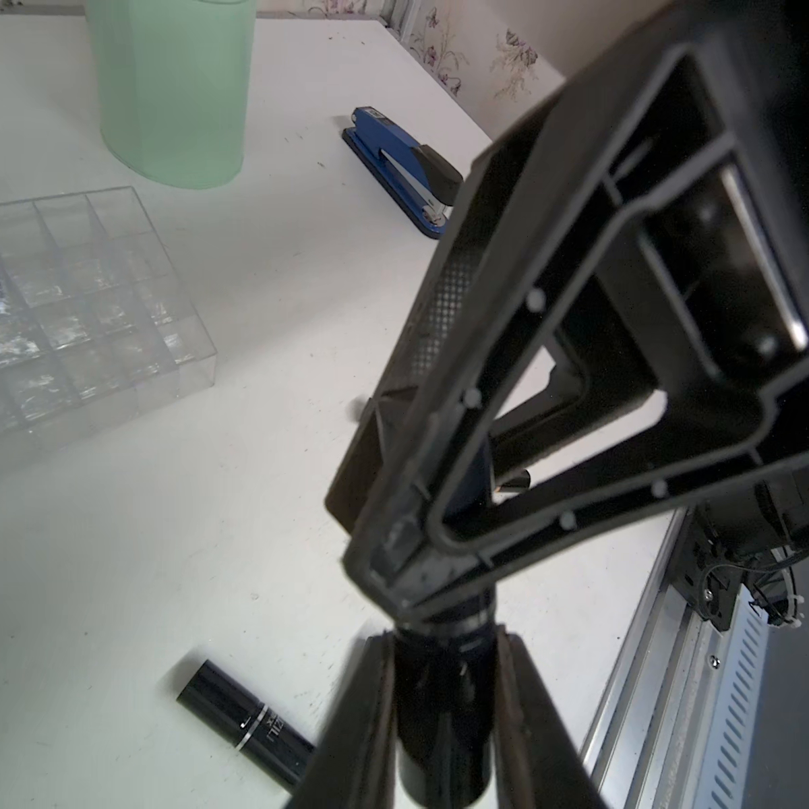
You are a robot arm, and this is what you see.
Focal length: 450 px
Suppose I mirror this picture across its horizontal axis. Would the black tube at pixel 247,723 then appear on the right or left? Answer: left
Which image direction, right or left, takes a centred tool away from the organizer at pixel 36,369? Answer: right
